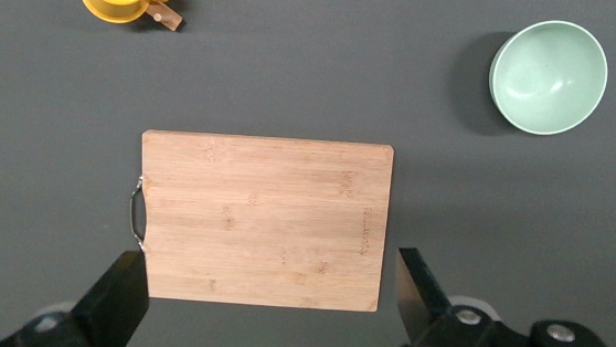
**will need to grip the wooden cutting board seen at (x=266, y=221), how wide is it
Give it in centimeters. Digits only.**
32.6

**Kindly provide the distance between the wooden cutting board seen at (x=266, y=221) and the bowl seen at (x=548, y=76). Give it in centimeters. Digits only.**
41.0

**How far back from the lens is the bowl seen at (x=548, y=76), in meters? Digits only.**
0.538

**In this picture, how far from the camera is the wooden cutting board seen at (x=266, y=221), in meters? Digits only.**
0.578

